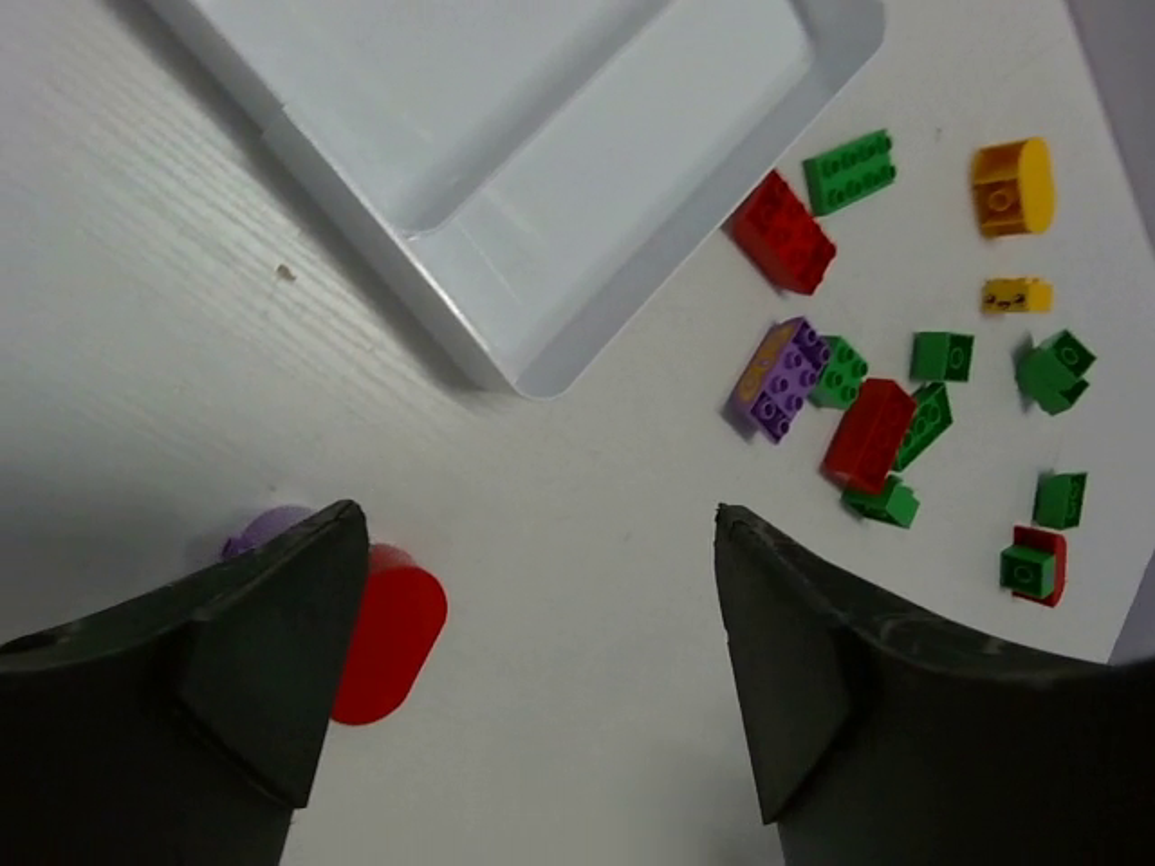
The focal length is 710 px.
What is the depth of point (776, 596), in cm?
10.4
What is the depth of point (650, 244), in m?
0.329
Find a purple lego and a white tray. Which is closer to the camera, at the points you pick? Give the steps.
Purple lego: at (784, 370), depth ≈ 37.4 cm
White tray: at (524, 157), depth ≈ 29.5 cm
Compare the depths: 29.5 < 37.4
Closer to the camera: white tray
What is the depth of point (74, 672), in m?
0.062
